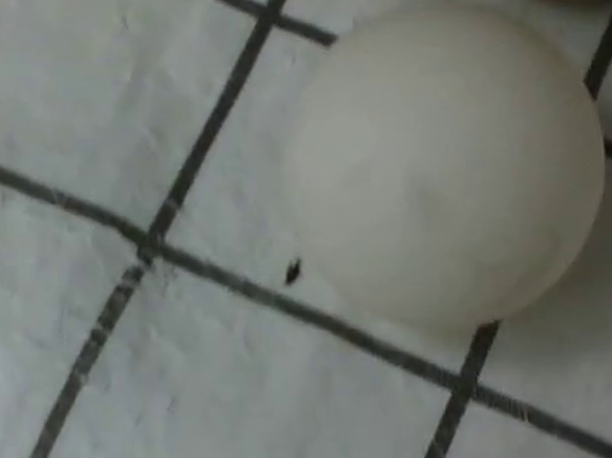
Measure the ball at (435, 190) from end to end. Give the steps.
Real size ≈ 3.9 cm
Edge pixels: (390, 318), (498, 14)
Apparent size = √((498 − 390)² + (318 − 14)²) = 323 px
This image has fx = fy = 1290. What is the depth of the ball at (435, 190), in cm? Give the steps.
Distance = focal length × real size / apparent size = 1290 × 3.9 / 323 = 15.6 cm
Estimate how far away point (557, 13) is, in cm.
19.1
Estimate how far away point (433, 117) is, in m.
0.147
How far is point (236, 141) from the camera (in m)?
0.188
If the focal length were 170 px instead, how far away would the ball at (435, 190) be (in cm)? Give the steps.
Distance = focal length × real size / apparent size = 170 × 3.9 / 323 = 2.1 cm
